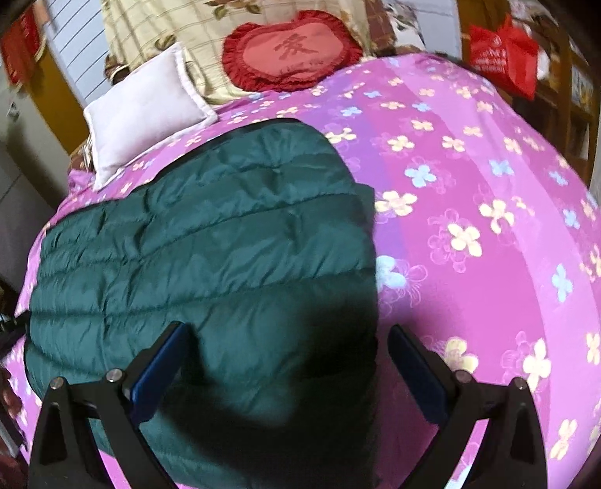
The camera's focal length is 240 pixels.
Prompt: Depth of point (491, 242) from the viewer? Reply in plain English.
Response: About 170 mm.

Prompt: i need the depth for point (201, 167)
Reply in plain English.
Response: Around 170 mm.

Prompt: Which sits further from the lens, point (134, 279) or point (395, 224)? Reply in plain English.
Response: Farther: point (395, 224)

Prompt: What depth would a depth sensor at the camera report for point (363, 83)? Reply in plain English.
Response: Approximately 467 mm.

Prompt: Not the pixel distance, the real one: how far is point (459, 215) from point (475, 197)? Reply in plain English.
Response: Close to 42 mm.

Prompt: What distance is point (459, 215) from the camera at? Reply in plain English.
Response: I'd estimate 196 mm.

